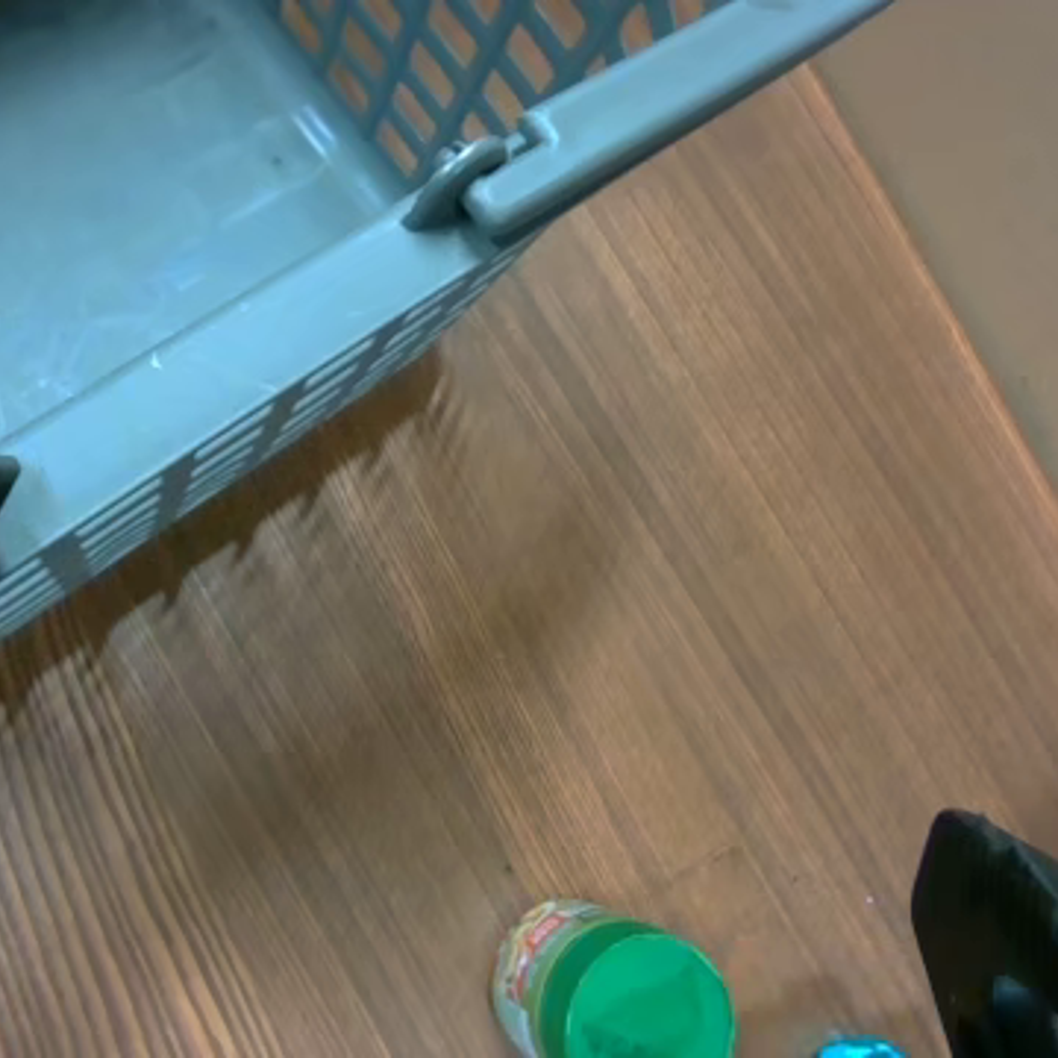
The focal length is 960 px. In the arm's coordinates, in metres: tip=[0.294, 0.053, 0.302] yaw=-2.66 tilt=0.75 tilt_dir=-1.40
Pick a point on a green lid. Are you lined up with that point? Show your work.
Green lid: at (653, 1009)
Going straight down, the gripper lands at: (227, 793)
Error right in the image ≈ 0.146 m
Error up in the image ≈ -0.072 m
Image right, in the arm's axes = (cos(yaw), sin(yaw)) = (cos(-2.66), sin(-2.66)) = (-0.886, -0.463)
Image up, in the arm's axes = (-sin(yaw), cos(yaw)) = (0.463, -0.886)
Move = error right × image right + error up × image up = 0.146 × (-0.886, -0.463) + (-0.072) × (0.463, -0.886) = (-0.163, -0.004) m
New position = tip + move = (0.294, 0.053) + (-0.163, -0.004) = (0.131, 0.049) m
Distance to move = √((-0.163)² + (-0.004)²) = 0.163 m
Lined up (within 0.02 m)? 0.163 ≥ 0.02, so no
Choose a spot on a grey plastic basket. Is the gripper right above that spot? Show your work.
Grey plastic basket: at (39, 245)
Going straight down, the gripper lands at: (227, 793)
Error right in the image ≈ -0.092 m
Error up in the image ≈ 0.217 m
Image right, in the arm's axes = (cos(yaw), sin(yaw)) = (cos(-2.66), sin(-2.66)) = (-0.886, -0.463)
Image up, in the arm's axes = (-sin(yaw), cos(yaw)) = (0.463, -0.886)
Move = error right × image right + error up × image up = -0.092 × (-0.886, -0.463) + 0.217 × (0.463, -0.886) = (0.182, -0.150) m
New position = tip + move = (0.294, 0.053) + (0.182, -0.150) = (0.476, -0.097) m
Distance to move = √(0.182² + (-0.150)²) = 0.236 m
Lined up (within 0.02 m)? 0.236 ≥ 0.02, so no
